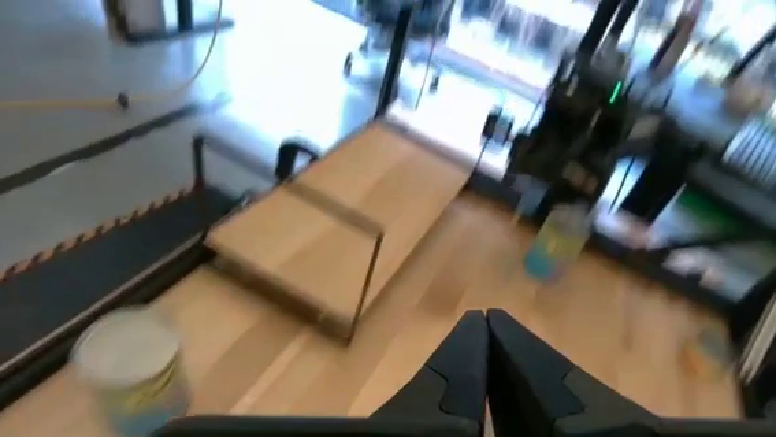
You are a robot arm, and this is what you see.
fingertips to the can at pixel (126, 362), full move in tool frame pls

24.5 cm to the left; 13.5 cm down; 18.3 cm forward.

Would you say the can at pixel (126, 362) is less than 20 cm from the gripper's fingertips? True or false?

False.

